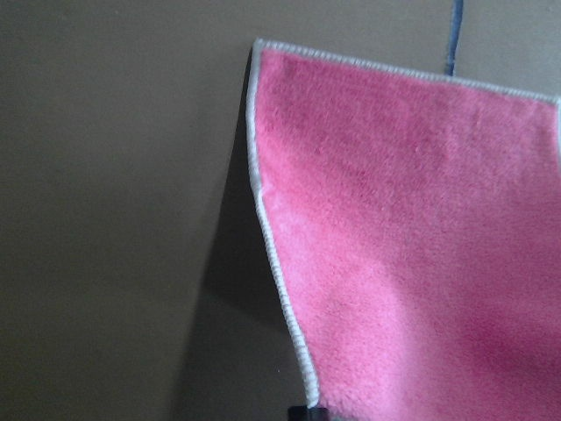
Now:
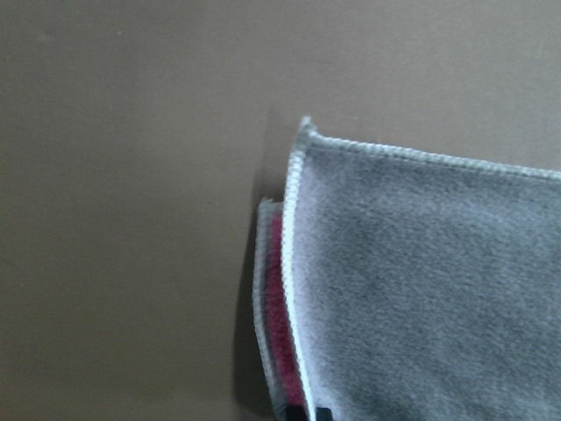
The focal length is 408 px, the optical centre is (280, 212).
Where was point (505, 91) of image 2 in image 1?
[402, 40]
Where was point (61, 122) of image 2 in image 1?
[79, 71]
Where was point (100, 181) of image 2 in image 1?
[112, 113]
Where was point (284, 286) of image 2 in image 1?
[252, 183]
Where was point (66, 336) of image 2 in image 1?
[98, 225]
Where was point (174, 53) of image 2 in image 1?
[159, 17]
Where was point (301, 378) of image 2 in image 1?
[269, 246]
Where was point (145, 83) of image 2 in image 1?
[139, 40]
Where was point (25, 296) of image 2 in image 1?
[65, 198]
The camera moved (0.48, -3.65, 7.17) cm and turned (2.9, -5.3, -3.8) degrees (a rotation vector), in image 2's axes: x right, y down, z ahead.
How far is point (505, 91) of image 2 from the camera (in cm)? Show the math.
Same point in image 1: (402, 40)
Lens distortion: small
With the camera's turn undone = (402, 40) rotated by (-2.9, 5.3, 3.8) degrees = (452, 68)
Disparity in x = 452 − 505 = -53 px
Pixels from centre = 452 − 280 = 172 px
Depth = (focal length × move right − pixels from centre × move ahead) / disparity = (408 × 0.48 − 172 × 7.17) / (-53) = (195.84 − 1233.24) / (-53) = -1037.4 / (-53) = 19.6 cm
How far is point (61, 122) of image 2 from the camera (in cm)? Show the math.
Same point in image 1: (79, 71)
Lens distortion: small
With the camera's turn undone = (79, 71) rotated by (-2.9, 5.3, 3.8) degrees = (135, 88)
Disparity in x = 135 − 61 = 74 px
Pixels from centre = 135 − 280 = -145 px
Depth = (focal length × move right − pixels from centre × move ahead) / disparity = (408 × 0.48 − (-145) × 7.17) / 74 = (195.84 − (-1039.65)) / 74 = 1235.49 / 74 = 16.7 cm
